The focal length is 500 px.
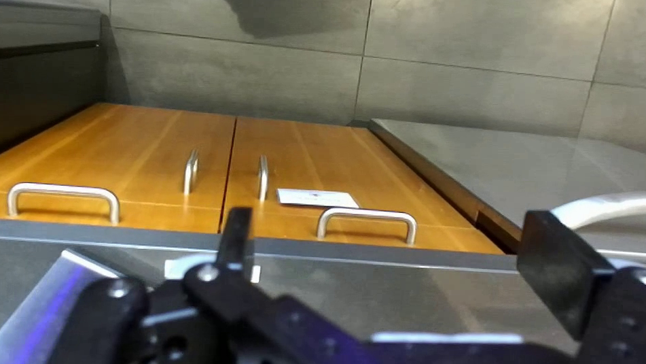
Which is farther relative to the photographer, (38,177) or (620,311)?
(38,177)

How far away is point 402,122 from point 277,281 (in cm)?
75.9

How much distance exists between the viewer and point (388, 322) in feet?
1.441

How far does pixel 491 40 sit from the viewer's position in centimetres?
123.1

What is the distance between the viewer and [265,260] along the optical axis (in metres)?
0.407

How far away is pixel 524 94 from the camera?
1.282 m

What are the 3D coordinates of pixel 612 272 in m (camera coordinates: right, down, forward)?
(0.072, 0.022, 0.128)

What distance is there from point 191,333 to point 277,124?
3.201ft

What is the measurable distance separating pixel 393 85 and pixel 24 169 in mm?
860

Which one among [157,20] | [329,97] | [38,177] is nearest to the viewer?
[38,177]

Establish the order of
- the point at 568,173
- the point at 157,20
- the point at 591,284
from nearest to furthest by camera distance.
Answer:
the point at 591,284 → the point at 568,173 → the point at 157,20

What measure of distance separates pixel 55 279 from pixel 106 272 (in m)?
0.042

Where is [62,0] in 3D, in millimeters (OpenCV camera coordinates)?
(-576, -402, 1073)

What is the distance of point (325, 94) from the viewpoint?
121.4 cm

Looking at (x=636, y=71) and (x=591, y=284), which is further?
(x=636, y=71)

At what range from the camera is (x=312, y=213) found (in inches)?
22.65

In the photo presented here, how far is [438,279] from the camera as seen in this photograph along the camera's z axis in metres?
0.432

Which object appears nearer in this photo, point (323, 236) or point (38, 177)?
point (323, 236)

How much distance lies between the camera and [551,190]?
0.688 metres

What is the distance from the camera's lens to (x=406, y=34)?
1198mm

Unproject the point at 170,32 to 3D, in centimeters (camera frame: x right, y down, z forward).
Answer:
(-35.1, -34.3, 112.5)

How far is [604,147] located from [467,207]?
1.957ft

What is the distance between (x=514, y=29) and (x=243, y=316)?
4.252ft
